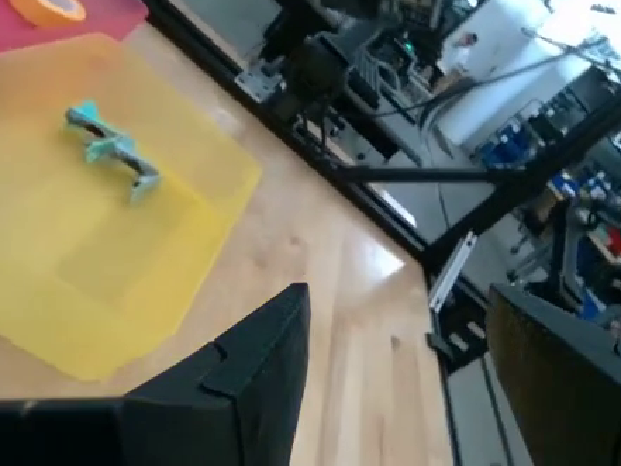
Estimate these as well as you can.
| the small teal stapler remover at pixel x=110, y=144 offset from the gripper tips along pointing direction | 27.5 centimeters. |
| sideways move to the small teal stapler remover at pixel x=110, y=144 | 21.1 centimeters left. |
